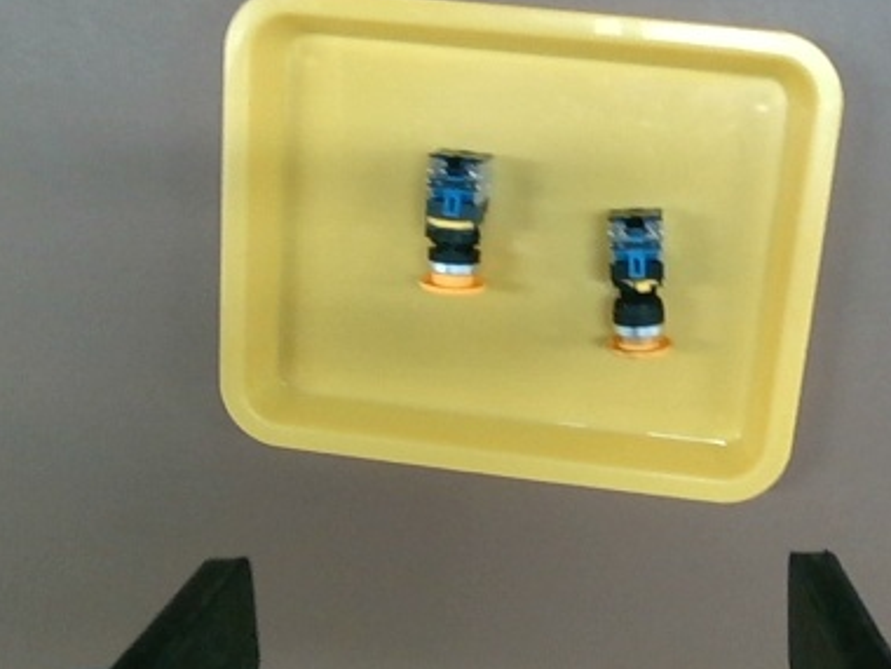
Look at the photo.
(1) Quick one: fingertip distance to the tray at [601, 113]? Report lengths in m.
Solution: approximately 0.369 metres
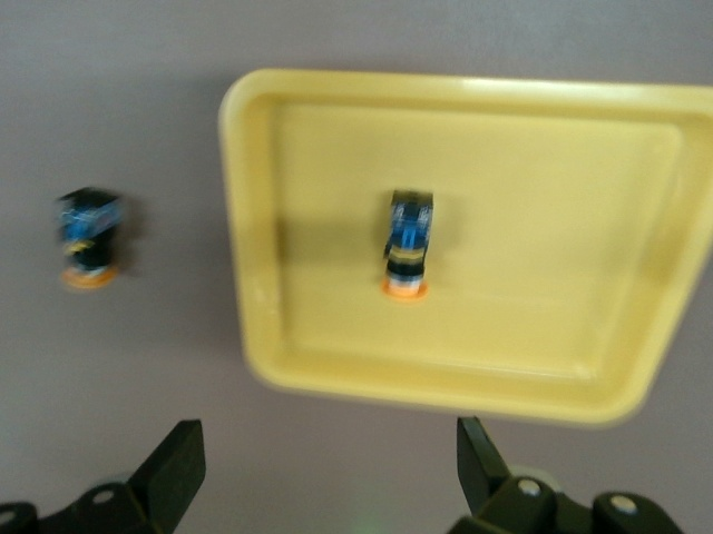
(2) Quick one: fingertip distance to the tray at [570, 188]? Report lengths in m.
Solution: approximately 0.246 metres
